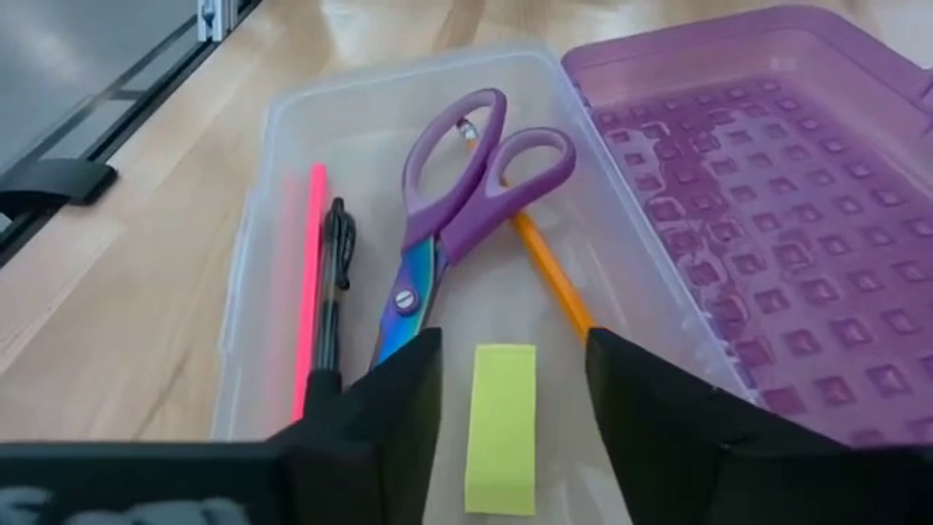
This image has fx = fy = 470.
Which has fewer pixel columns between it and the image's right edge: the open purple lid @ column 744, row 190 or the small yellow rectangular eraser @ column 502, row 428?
the open purple lid
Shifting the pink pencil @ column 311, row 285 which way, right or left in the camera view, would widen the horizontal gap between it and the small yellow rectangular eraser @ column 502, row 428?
left
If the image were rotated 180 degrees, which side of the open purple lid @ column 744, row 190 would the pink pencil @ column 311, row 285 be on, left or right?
right
